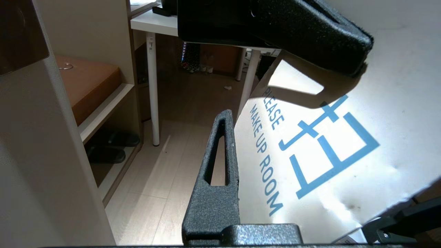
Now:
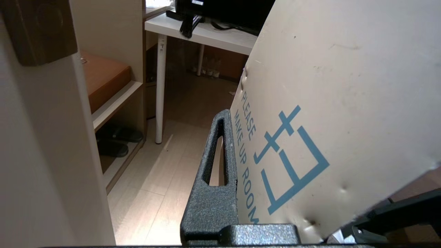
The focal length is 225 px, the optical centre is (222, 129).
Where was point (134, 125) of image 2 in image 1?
[129, 128]
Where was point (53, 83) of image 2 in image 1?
[25, 94]
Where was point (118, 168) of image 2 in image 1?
[116, 175]
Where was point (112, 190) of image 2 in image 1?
[112, 197]
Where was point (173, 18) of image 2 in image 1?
[160, 14]
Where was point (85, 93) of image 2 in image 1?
[67, 102]
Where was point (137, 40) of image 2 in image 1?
[125, 40]
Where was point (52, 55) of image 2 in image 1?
[17, 61]
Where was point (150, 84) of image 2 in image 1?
[142, 86]
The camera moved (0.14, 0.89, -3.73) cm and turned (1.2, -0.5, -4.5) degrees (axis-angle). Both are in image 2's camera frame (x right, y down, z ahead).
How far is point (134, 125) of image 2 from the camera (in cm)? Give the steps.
In image 1: (129, 128)
Lens distortion: small
Corrected for the turn = (129, 128) rotated by (-1.2, 0.5, 4.5) degrees = (131, 126)
Parallax in x = 131 - 134 = -3 px, too small to triangulate
Estimated depth ≈ 132.5 cm
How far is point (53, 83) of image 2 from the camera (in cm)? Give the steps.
In image 1: (25, 94)
Lens distortion: small
Corrected for the turn = (25, 94) rotated by (-1.2, 0.5, 4.5) degrees = (32, 84)
Parallax in x = 32 - 53 = -21 px
Pixels from centre = 32 - 222 = -190 px
Depth = (focal length × move right - pixels from centre × move ahead) / parallax = (225 × 0.14 - (-190) × (-3.73)) / (-21) = (31.5 - 708.7) / (-21) = -677.2 / (-21) = 32.2 cm
